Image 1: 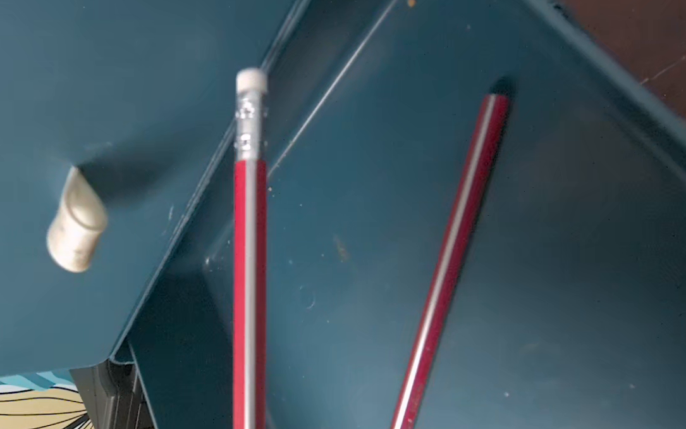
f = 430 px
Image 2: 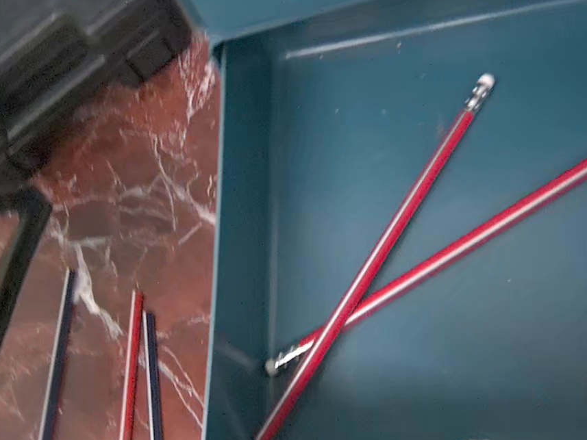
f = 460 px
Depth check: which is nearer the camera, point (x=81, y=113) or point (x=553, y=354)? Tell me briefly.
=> I'd say point (x=553, y=354).
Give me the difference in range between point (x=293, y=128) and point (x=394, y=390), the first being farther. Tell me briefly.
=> Looks like 56 millimetres.
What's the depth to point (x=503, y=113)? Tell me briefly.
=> 222 millimetres or so.
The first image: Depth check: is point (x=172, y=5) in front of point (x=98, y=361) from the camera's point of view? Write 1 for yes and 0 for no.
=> 1
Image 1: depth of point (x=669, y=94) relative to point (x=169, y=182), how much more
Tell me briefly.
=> 81 millimetres.
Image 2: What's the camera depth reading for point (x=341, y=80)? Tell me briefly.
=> Looks like 251 millimetres.
